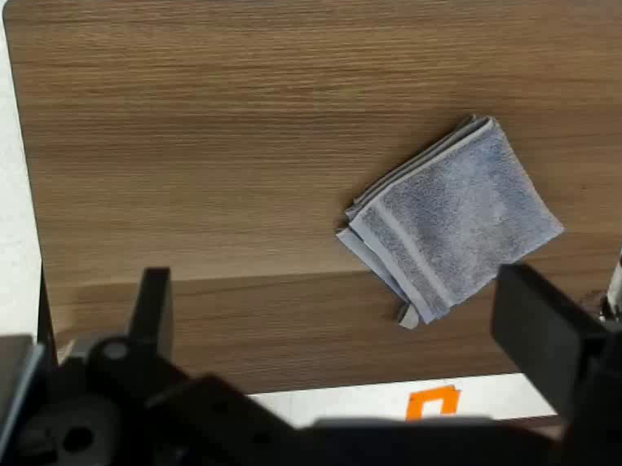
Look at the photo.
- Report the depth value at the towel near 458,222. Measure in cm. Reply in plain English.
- The distance between the camera and the towel near 458,222 comes out to 65.9 centimetres.
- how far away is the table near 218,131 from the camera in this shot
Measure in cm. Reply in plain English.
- The camera sees the table near 218,131 at a depth of 56.1 centimetres.
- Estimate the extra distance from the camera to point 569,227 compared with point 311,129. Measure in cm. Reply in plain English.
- Along the optical axis, point 569,227 is offset behind point 311,129 by 14.2 centimetres.
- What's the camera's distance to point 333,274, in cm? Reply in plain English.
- The distance between the camera and point 333,274 comes out to 67.1 centimetres.
